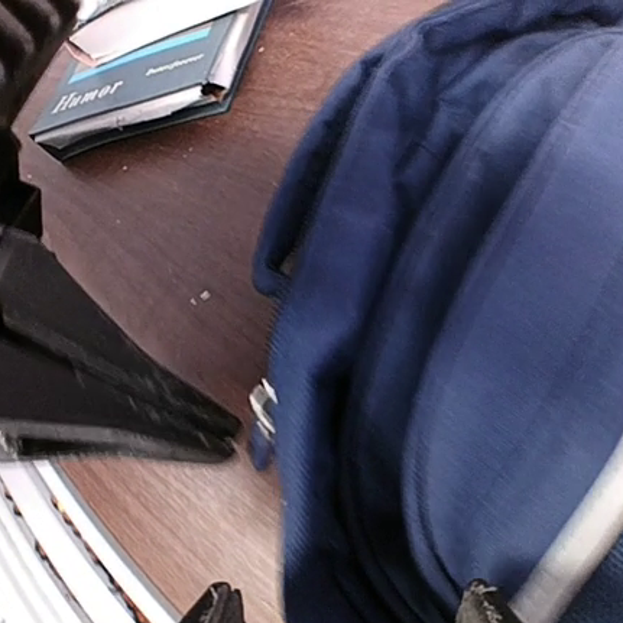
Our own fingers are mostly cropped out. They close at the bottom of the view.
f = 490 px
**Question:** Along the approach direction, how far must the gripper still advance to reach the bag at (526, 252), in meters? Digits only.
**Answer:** 0.055

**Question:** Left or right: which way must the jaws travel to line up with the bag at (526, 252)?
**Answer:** right

